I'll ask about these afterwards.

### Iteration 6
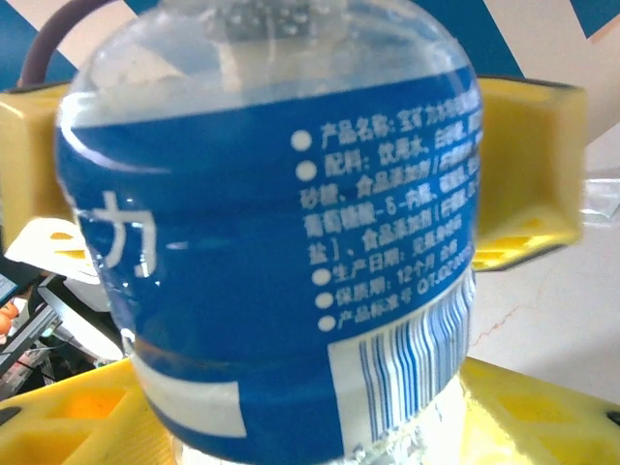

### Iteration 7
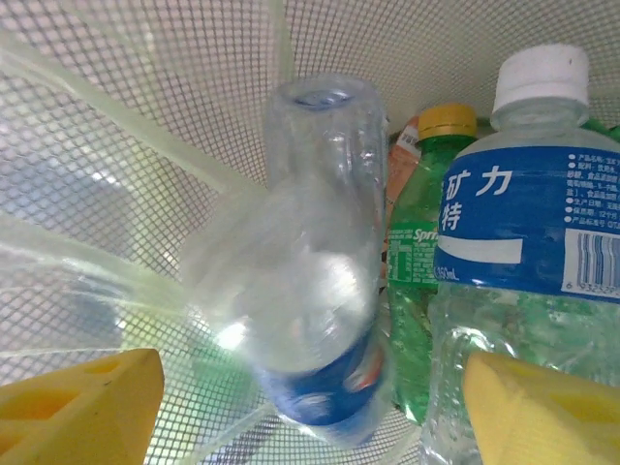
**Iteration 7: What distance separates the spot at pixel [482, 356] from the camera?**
Approximately 0.086 m.

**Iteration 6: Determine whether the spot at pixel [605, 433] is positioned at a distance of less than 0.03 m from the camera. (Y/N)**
N.

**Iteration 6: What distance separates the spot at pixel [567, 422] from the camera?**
Approximately 0.063 m.

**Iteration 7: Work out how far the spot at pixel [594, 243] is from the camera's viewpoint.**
Approximately 0.109 m.

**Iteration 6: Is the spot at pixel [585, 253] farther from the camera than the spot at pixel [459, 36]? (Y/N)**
N.

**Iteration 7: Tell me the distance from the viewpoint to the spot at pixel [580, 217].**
Approximately 0.111 m.

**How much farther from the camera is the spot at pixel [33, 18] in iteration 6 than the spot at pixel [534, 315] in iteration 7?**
0.425 m.

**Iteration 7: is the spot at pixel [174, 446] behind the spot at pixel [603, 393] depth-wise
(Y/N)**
Y.

